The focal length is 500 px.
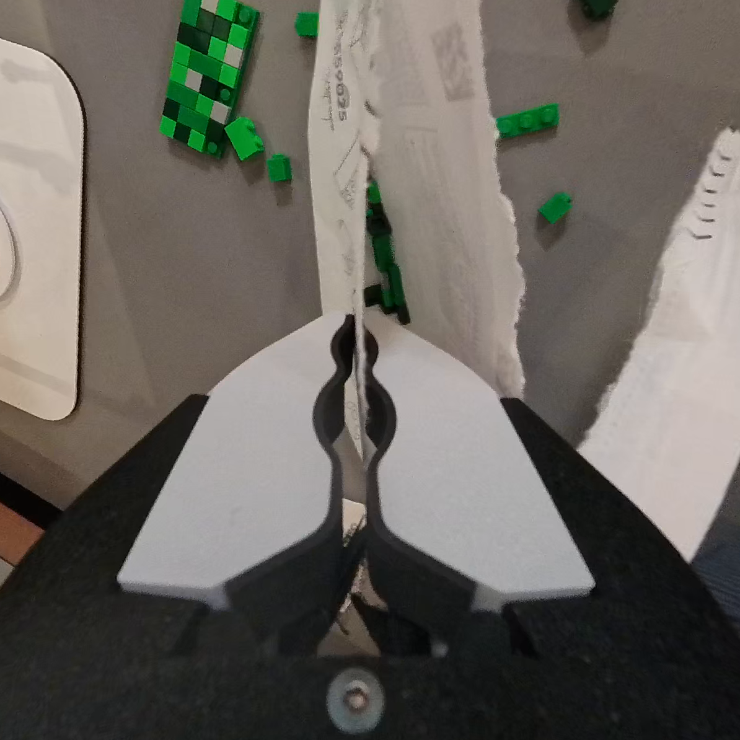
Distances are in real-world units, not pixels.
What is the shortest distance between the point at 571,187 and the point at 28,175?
0.280m

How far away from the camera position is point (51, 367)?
317 millimetres

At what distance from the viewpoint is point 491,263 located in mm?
102

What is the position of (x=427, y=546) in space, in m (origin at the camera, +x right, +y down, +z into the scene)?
(0.007, 0.024, 0.070)

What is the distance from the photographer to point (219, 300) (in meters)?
0.271

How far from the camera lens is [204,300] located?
0.273 metres

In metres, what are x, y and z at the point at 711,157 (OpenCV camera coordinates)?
(0.100, -0.063, 0.150)

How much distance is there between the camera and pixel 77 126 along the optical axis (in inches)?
9.68

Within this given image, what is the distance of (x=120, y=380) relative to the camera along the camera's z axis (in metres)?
0.312

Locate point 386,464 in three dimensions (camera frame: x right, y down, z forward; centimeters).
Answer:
(0.2, 1.5, 8.2)

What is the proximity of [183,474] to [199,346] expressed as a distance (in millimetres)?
222

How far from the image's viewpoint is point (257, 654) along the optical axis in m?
0.059

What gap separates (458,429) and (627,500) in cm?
2.8

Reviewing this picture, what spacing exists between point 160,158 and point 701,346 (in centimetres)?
24.6

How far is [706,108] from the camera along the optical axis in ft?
0.612

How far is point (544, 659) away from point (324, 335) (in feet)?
0.245

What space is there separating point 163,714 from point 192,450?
41 millimetres

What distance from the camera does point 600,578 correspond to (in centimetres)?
6.7
